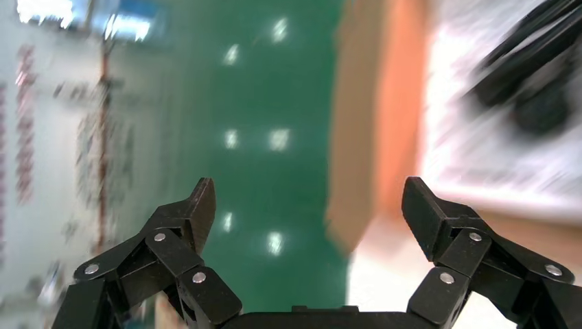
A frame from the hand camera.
What depth would a depth sensor at the camera report for the point at (513, 53), in meters? ~0.21 m
Depth-wise, which is further back, the point at (530, 25) or the point at (402, 271)? the point at (402, 271)
Estimate how far from the lens the point at (468, 168) is. [meters] ~0.24 m
distance the point at (484, 186) and the point at (468, 168)
[meters] ~0.02 m
